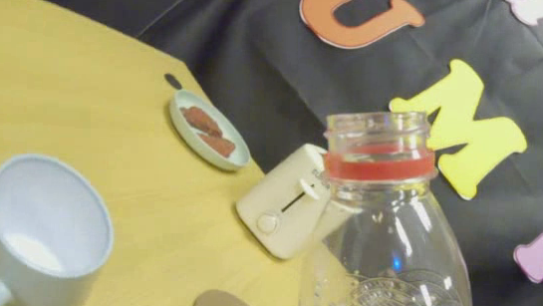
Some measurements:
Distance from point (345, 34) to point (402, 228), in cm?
87.7 cm.
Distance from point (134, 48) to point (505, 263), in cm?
116.3 cm.
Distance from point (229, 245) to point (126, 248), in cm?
16.4 cm.
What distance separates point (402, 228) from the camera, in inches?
3.2 in.
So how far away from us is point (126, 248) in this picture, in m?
0.305 m.
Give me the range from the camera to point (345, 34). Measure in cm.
84.5 cm.
